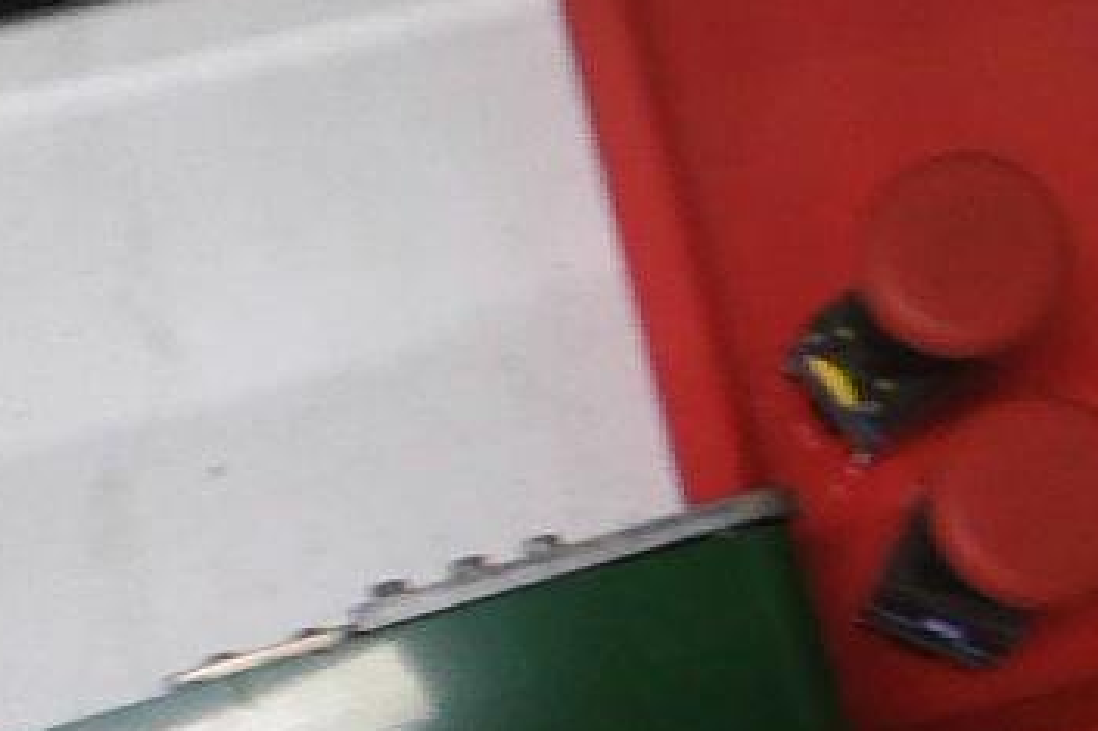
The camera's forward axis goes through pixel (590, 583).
**Tell me the coordinates of the red button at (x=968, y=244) in the camera's frame of reference, where the axes are x right, y down, z forward, in millimeters.**
(66, -59, 270)

